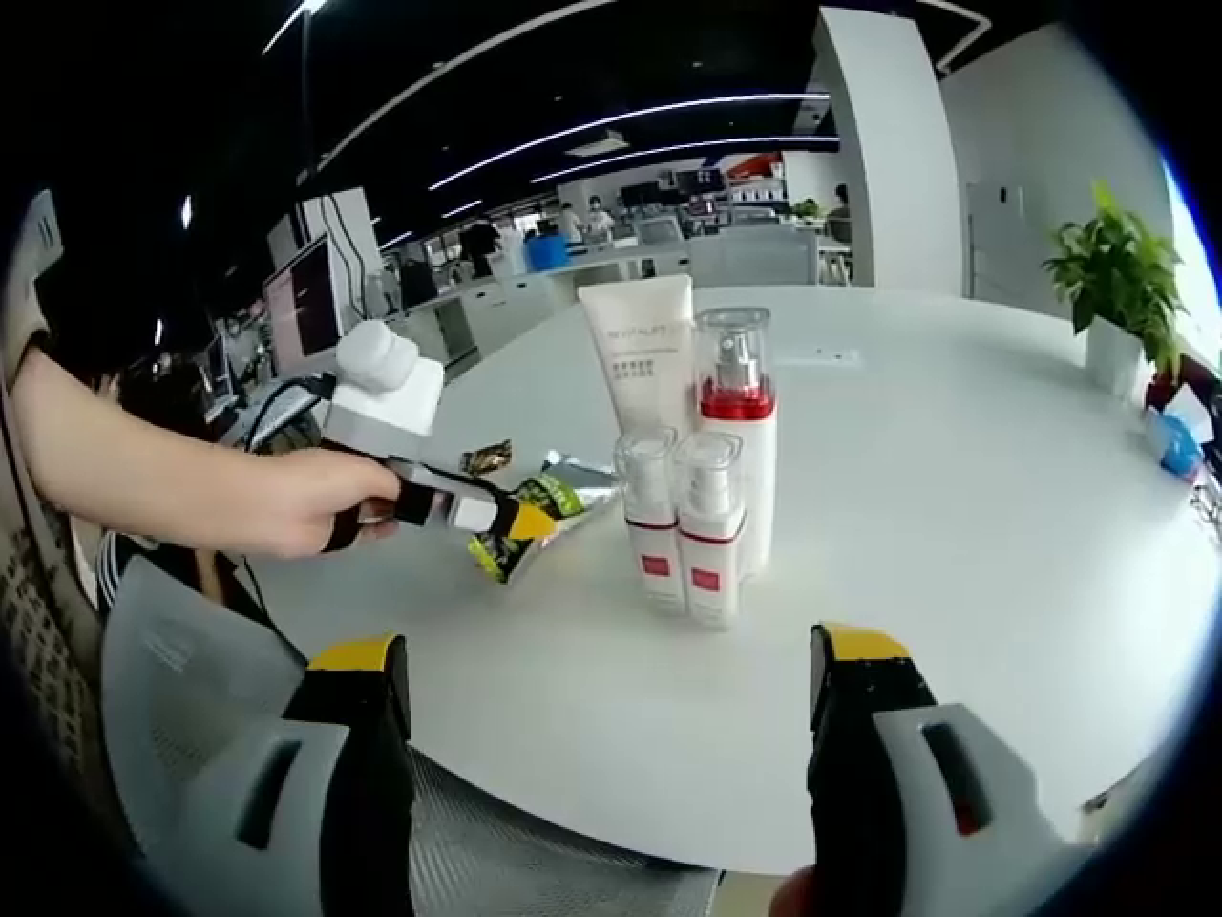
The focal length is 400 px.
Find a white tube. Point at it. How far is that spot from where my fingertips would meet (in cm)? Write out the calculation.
Where the fingertips would meet: at (641, 619), depth ≈ 12.8 cm
White tube: at (638, 319), depth ≈ 19.5 cm
Ahead = object depth - fingertip depth = 19.5 - 12.8 = 6.7 cm
Right of the fingertips ≈ 0.4 cm
Down from the fingertips ≈ -12.4 cm
Total distance = sqrt(ahead^2 + right^2 + down^2) = sqrt(6.7^2 + 0.4^2 + (-12.4)^2) = 14.1 cm
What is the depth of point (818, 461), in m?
0.33
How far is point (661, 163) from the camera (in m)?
4.19
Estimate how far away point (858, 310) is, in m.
0.68
